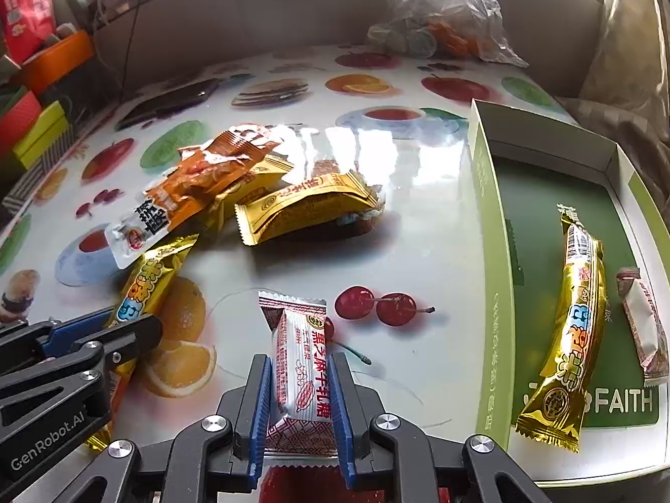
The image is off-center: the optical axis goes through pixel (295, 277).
(1) Compute the position of the long gold snack bar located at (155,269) relative to the camera in centimetres. Axis convention: x forward, y right, z down.
Solution: (16.1, -7.8, -0.7)
